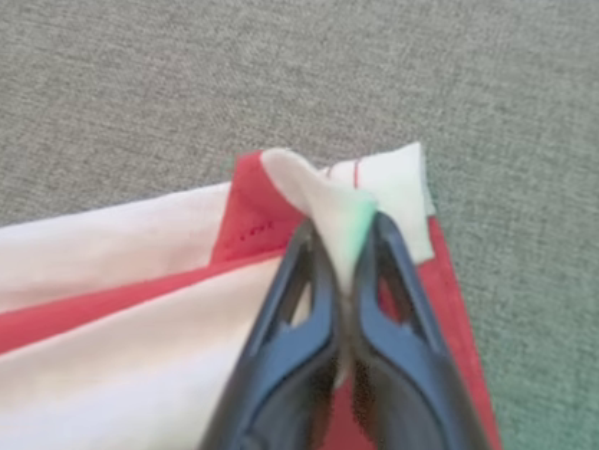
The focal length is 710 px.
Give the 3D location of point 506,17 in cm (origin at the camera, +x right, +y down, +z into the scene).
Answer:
(4.7, -4.7, 15.7)

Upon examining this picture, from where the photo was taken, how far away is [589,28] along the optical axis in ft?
0.497

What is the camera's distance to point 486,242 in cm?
13.8

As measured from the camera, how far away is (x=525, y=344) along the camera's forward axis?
0.425 feet

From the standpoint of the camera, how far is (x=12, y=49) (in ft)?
0.609

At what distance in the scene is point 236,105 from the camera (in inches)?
6.46

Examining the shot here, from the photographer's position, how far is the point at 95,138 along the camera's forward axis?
170mm

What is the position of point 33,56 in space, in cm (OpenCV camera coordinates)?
(-6.9, -4.4, 18.4)

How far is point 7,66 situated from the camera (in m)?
0.184

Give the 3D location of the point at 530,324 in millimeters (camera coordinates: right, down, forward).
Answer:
(43, 18, 130)

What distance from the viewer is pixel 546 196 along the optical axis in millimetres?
139

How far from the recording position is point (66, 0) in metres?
0.188
